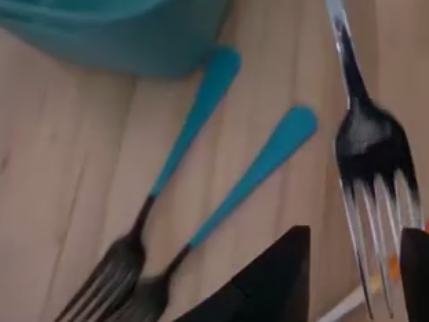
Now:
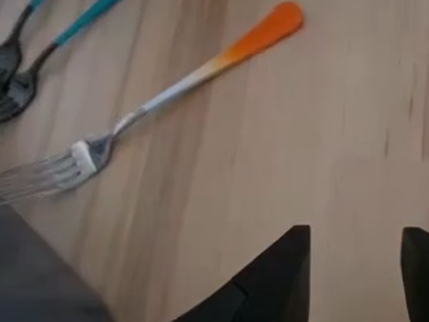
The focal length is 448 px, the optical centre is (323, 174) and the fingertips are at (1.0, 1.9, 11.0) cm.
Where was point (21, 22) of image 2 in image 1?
[143, 216]
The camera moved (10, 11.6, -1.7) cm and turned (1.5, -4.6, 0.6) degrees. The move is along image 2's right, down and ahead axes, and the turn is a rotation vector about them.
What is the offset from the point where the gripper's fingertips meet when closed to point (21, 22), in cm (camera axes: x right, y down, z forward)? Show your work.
Same point in image 1: (143, 216)
Lens distortion: small
Without the rotation = (143, 216) rotated by (-1.5, 4.6, -0.6) degrees = (184, 228)
Disparity in y = 228 - 22 = 206 px
Pixels from centre = 228 - 174 = 54 px
Depth = (focal length * move down - pixels from centre * move ahead) / disparity = (448 * 11.6 - 54 * (-1.7)) / 206 = (5196.8 - (-91.8)) / 206 = 5288.6 / 206 = 25.7 cm
Right of the camera ≈ -17.6 cm
Down from the camera ≈ -8.8 cm
From the fingertips = (right, down, depth) - fingertips = (-17.6, -8.8, 25.7) - (1.0, 1.9, 11.0) = (-18.6, -10.7, 14.7) cm
Between the fingers? no
